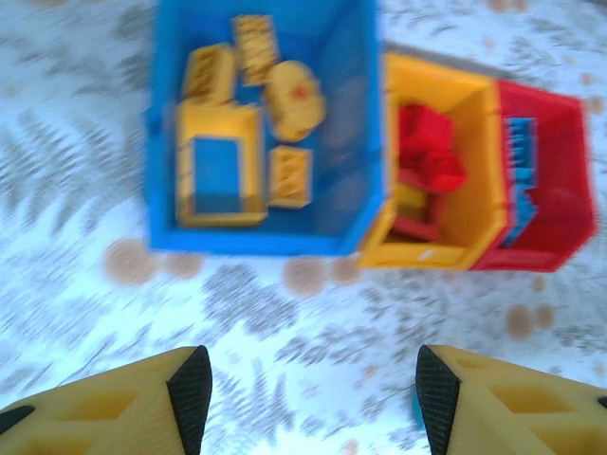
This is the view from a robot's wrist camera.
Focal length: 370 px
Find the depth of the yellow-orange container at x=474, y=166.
About 34.4 centimeters from the camera.

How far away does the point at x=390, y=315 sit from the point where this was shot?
It's roughly 36.3 centimeters from the lens.

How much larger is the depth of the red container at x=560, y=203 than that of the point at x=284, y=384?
Roughly 6.9 centimeters.

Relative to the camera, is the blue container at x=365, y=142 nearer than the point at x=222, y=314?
yes

